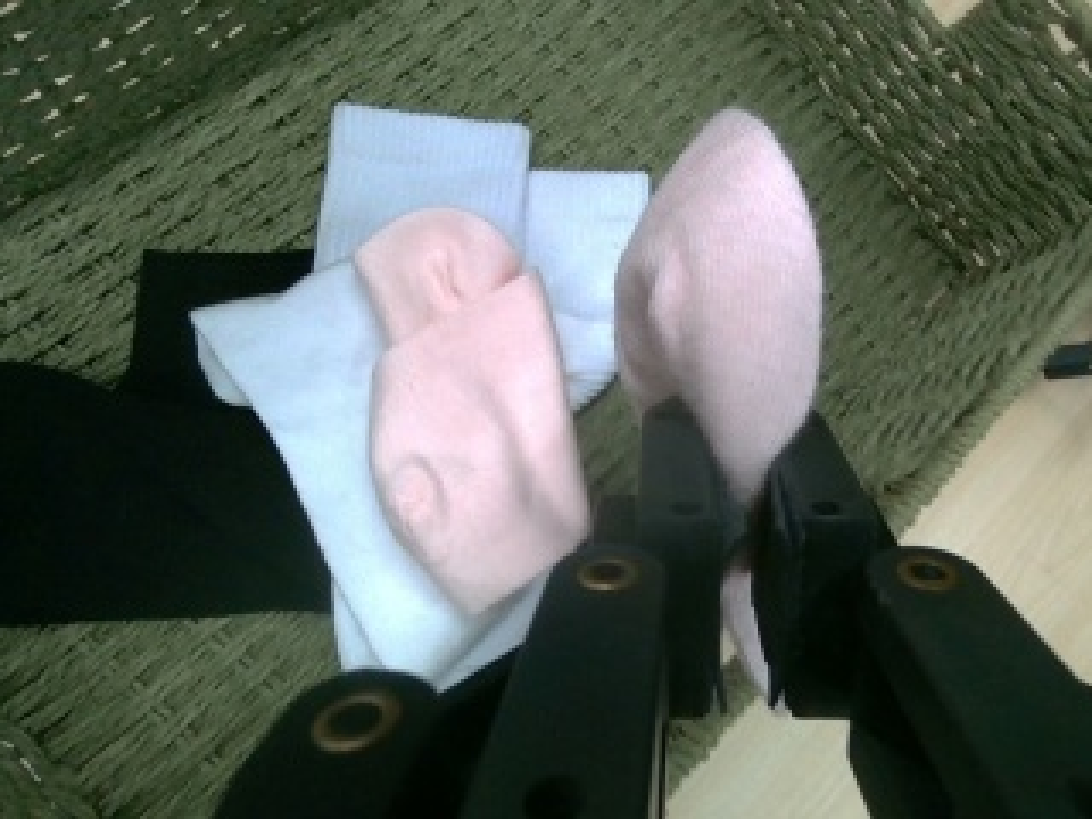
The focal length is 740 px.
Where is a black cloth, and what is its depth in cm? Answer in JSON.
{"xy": [121, 513], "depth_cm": 22.5}
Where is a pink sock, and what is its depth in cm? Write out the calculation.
Pixel: (472, 435)
Opposite edges: (426, 214), (502, 595)
Apparent size = sqrt((502 - 426)**2 + (595 - 214)**2) = 389 px
Real size ~ 12.0 cm
Distance from the camera = focal length * real size / apparent size = 740 * 12.0 / 389 = 22.8 cm
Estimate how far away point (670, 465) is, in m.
0.092
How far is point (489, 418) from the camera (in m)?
0.222
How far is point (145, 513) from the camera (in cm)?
22.6
